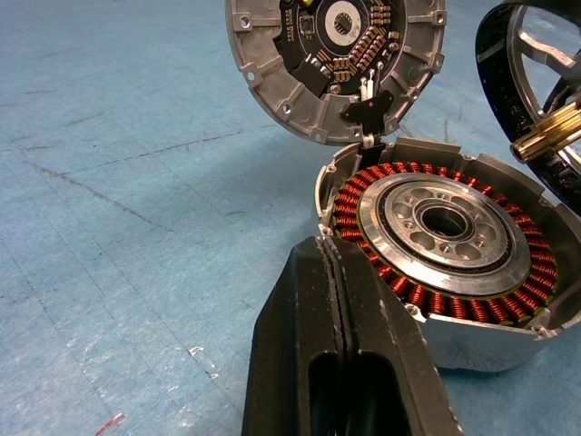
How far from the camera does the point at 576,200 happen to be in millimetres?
131

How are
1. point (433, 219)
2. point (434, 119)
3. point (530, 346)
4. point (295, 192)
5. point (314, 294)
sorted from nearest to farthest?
point (314, 294) → point (530, 346) → point (433, 219) → point (295, 192) → point (434, 119)

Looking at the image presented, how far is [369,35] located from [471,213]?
0.262ft

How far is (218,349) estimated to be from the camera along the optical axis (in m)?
0.115

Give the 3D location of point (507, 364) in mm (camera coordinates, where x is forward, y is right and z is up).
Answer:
(110, 67, -45)

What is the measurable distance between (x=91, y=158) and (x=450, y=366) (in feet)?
0.582

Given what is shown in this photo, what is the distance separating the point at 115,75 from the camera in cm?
23.6

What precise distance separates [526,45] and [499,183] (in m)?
0.054

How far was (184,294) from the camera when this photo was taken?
0.127 meters

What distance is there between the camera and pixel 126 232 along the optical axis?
144 millimetres

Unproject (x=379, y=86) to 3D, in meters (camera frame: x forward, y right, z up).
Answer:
(0.148, 0.037, 0.055)

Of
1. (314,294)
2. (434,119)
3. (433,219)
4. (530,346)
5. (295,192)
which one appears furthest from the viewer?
(434,119)

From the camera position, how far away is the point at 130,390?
0.340ft

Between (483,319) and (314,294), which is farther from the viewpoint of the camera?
(483,319)

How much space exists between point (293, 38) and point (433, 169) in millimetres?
80

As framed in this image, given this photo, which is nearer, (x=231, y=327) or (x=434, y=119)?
(x=231, y=327)

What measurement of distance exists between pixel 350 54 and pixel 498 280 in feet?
0.325

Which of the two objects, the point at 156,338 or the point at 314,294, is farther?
the point at 156,338

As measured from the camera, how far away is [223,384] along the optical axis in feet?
0.353

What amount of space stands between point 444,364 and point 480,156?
92 mm

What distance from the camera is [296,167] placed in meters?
0.187

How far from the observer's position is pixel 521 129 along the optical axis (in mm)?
144

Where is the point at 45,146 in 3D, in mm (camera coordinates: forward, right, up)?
(177, -121, 37)
